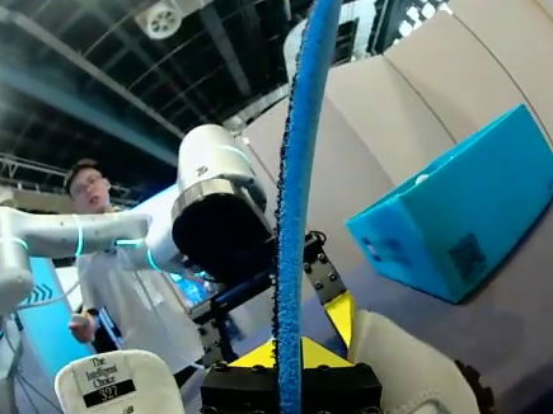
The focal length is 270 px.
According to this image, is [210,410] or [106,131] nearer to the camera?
[210,410]

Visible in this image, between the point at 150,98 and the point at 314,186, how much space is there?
4402 millimetres

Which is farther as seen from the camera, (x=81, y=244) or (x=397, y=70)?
(x=397, y=70)

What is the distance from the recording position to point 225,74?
5100 millimetres

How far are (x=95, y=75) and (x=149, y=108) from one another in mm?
1549

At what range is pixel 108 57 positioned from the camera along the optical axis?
10.682 ft

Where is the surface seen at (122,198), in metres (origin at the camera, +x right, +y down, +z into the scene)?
(-3.904, -0.318, 6.019)

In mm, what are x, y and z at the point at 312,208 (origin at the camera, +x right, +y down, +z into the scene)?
(248, 12, 1865)

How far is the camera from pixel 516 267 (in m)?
0.198

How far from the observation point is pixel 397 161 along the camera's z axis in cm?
169.2

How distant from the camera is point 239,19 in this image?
3.973m

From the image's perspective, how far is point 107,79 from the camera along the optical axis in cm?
359.1

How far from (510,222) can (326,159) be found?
1.625m

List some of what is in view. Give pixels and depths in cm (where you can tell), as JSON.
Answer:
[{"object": "insole", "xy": [294, 183], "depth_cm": 6.8}, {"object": "shoe", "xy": [415, 393]}]

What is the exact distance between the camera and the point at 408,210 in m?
0.251

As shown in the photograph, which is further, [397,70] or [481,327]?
[397,70]

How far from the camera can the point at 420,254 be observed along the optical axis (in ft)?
0.903

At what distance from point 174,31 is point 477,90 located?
430.5 cm
